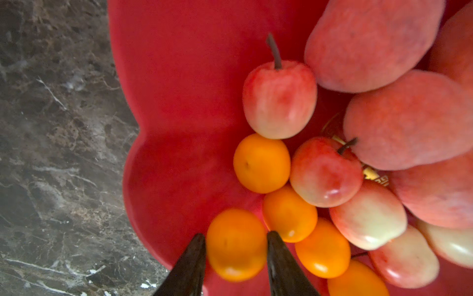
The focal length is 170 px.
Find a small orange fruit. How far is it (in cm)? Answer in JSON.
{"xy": [324, 253], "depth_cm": 10.1}
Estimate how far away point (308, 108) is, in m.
0.07
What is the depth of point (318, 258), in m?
0.10
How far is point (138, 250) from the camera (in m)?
0.17
